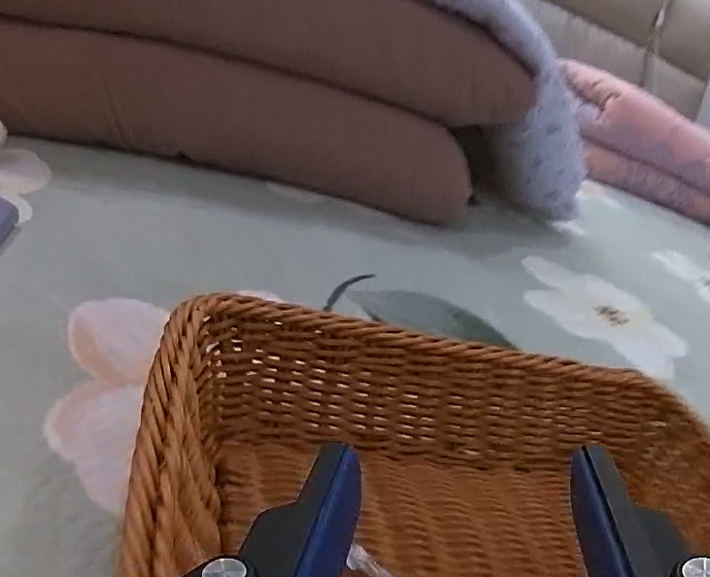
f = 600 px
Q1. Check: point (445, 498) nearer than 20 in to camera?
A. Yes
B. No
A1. A. Yes

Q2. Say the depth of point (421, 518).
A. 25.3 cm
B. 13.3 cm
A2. A. 25.3 cm

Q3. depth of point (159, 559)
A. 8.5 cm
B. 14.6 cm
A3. B. 14.6 cm

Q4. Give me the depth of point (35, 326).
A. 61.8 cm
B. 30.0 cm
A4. B. 30.0 cm

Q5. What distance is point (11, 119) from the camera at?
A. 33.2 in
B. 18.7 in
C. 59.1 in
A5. B. 18.7 in

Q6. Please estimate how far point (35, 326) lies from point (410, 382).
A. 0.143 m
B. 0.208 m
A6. B. 0.208 m

